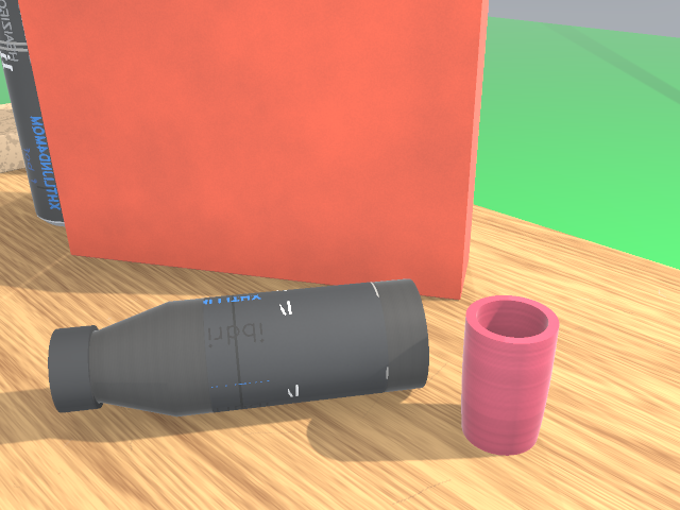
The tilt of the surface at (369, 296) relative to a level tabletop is 11 degrees.
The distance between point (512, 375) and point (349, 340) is 57 millimetres.
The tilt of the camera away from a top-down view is 63 degrees.
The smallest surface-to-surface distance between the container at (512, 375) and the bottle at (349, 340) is 12 millimetres.
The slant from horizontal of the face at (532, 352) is 90 degrees.
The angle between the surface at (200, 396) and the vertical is 8 degrees.
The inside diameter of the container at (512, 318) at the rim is 23 millimetres.
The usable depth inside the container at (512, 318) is 44 millimetres.
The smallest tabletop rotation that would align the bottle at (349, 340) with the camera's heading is 81 degrees.
